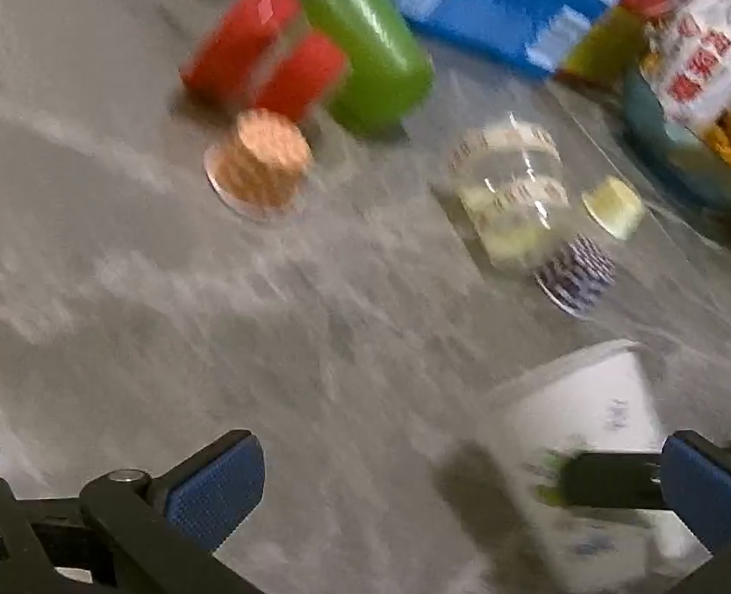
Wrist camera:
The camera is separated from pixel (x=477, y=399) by 28.8 cm.
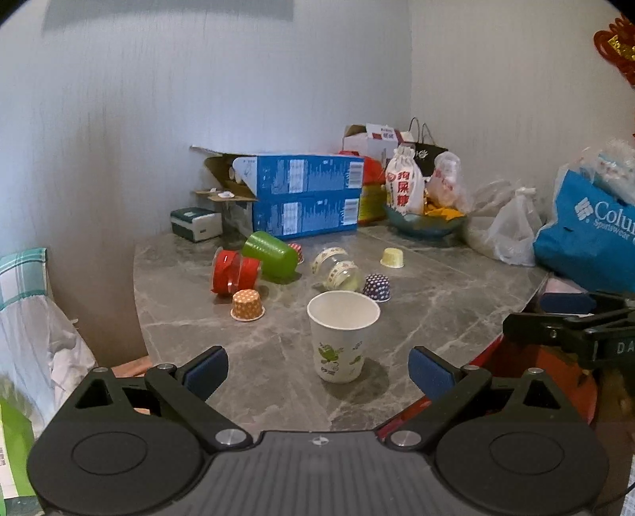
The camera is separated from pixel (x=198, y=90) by 63.4 cm.
